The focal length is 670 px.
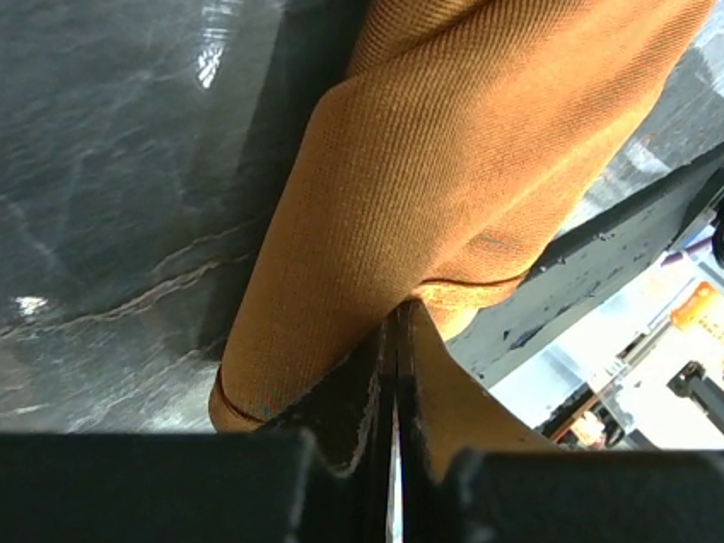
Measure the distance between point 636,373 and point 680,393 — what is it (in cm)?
10.5

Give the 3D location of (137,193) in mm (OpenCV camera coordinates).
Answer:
(-26, -9, 80)

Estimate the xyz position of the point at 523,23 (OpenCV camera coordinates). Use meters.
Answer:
(0.021, -0.032, 0.084)

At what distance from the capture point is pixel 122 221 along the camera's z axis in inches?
3.23

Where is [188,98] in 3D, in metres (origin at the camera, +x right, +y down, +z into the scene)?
(-0.019, -0.019, 0.074)

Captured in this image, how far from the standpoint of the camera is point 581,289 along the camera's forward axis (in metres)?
0.335

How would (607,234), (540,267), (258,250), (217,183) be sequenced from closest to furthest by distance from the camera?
(217,183)
(258,250)
(540,267)
(607,234)

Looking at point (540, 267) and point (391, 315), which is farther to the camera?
point (540, 267)

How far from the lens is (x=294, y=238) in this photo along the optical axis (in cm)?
9.8

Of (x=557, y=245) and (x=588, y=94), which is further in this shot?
(x=557, y=245)

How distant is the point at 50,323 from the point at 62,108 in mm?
34

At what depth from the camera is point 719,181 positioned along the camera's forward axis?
378 millimetres

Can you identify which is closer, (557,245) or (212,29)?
(212,29)

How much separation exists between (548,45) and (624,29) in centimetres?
2.0

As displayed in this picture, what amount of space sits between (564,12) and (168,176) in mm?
55

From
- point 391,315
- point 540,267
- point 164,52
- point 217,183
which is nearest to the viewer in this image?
point 164,52

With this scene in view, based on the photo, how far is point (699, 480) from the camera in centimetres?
3.2

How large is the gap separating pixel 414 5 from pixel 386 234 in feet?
0.110

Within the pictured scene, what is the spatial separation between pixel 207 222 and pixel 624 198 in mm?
211

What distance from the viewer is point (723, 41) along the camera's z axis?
197mm

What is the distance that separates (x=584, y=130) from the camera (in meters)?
0.120

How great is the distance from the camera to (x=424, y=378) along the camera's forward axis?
0.324 feet

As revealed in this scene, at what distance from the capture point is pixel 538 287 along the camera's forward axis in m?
0.268
